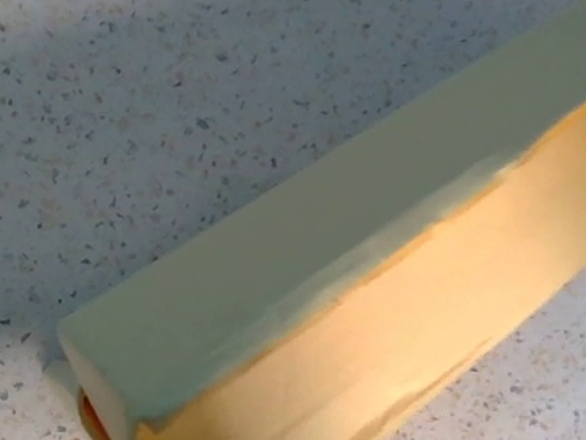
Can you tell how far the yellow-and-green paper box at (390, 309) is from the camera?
Estimated at 0.116 metres.
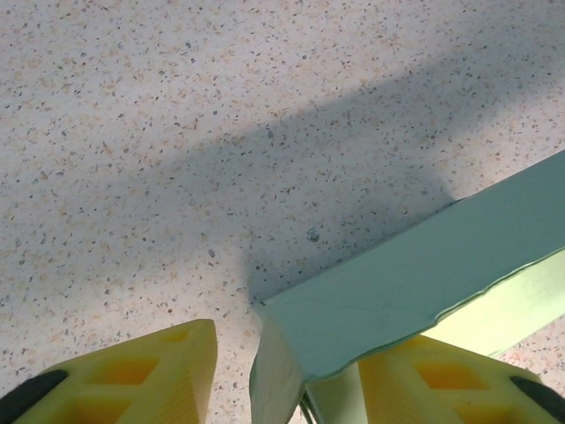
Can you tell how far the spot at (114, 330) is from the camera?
Estimated at 0.198 metres.
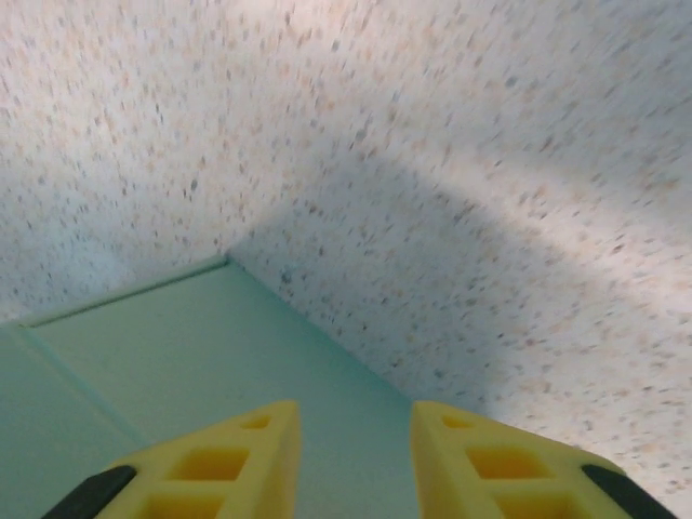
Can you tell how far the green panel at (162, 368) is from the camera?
Estimated at 0.122 metres.
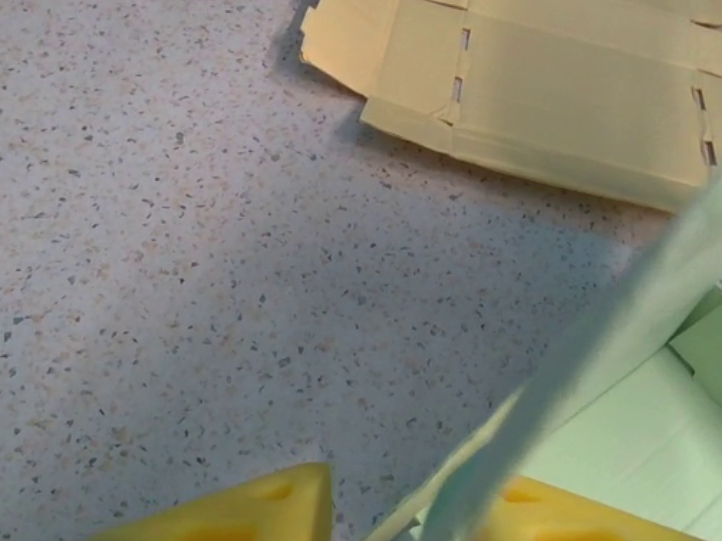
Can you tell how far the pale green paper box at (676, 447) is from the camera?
Estimated at 0.208 metres.
